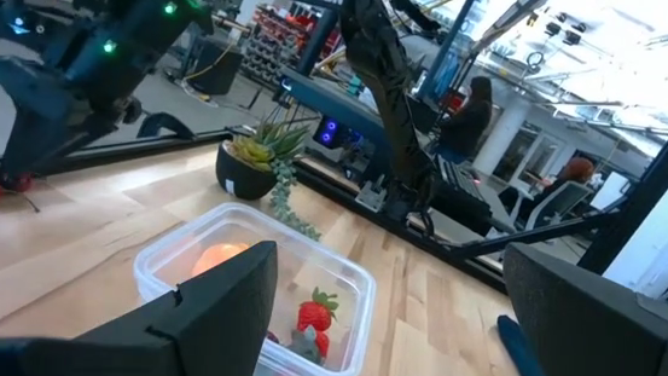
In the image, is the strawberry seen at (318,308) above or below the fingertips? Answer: below
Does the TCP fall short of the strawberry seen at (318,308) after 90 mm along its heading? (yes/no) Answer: yes
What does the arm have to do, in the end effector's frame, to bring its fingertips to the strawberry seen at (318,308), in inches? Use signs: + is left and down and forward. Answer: (+1.8, +6.6, +7.9)
